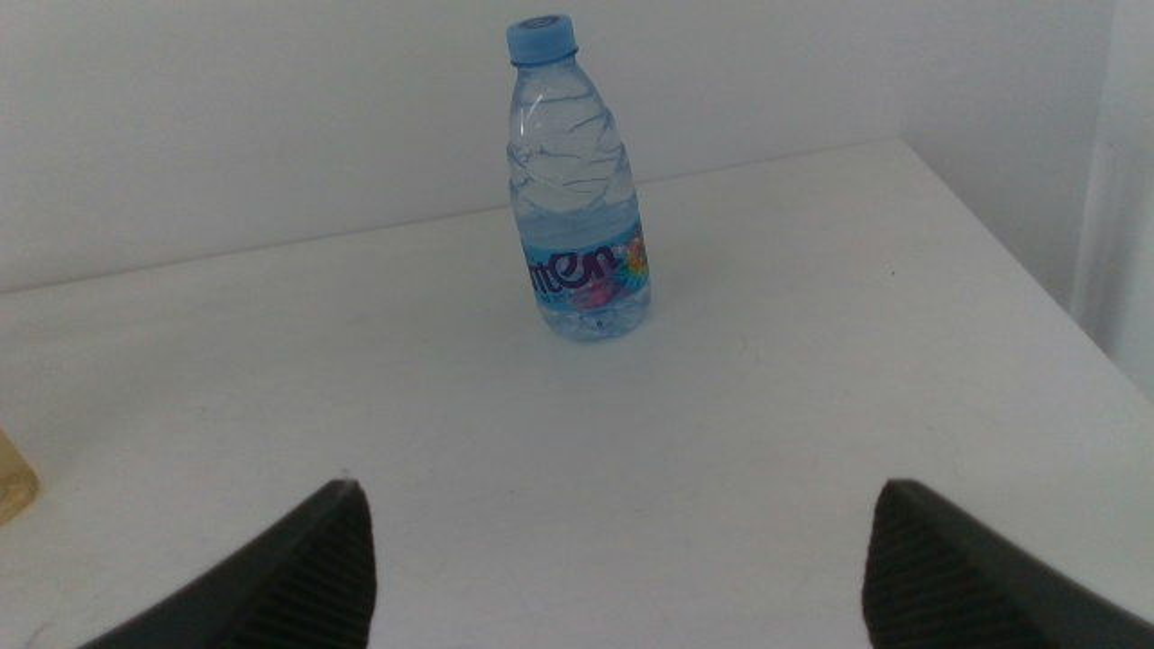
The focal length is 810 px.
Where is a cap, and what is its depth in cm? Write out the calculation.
Location: (543, 42)
Opposite edges: (508, 47), (571, 33)
Size in the image = sqrt((571 - 508)^2 + (47 - 33)^2) = 65 px
Physical size ≈ 3.0 cm
Distance = focal length * physical size / size in the image = 810 * 3.0 / 65 = 37.4 cm
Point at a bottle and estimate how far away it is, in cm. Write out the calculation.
Location: (570, 179)
Opposite edges: (510, 191), (628, 165)
Size in the image = sqrt((628 - 510)^2 + (191 - 165)^2) = 121 px
Physical size ≈ 6.3 cm
Distance = focal length * physical size / size in the image = 810 * 6.3 / 121 = 42.2 cm
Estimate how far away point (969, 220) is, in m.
0.506
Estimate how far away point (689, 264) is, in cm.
51.8
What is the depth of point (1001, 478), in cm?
32.3
